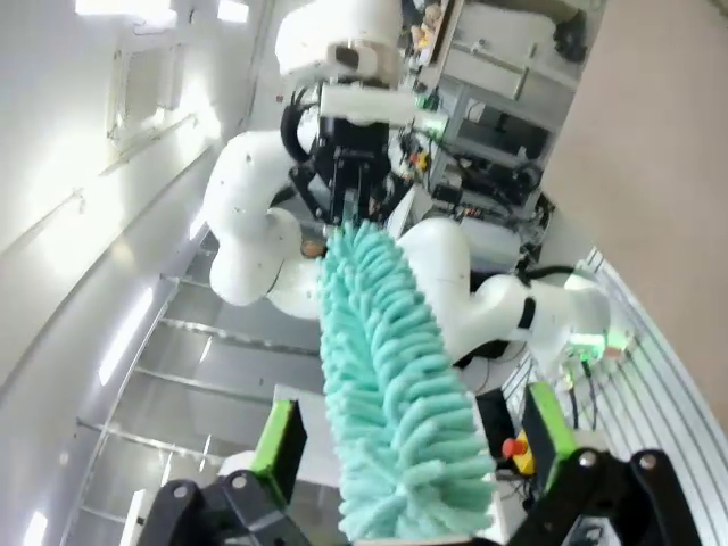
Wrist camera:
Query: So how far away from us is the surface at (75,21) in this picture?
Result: 5.2 feet
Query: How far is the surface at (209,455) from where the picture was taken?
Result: 8.9 feet
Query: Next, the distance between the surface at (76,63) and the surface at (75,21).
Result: 0.9 feet
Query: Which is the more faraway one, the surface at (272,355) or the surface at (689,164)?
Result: the surface at (272,355)
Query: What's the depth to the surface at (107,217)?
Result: 8.2 feet
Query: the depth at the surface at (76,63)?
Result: 5.7 feet
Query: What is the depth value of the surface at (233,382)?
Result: 10.5 feet
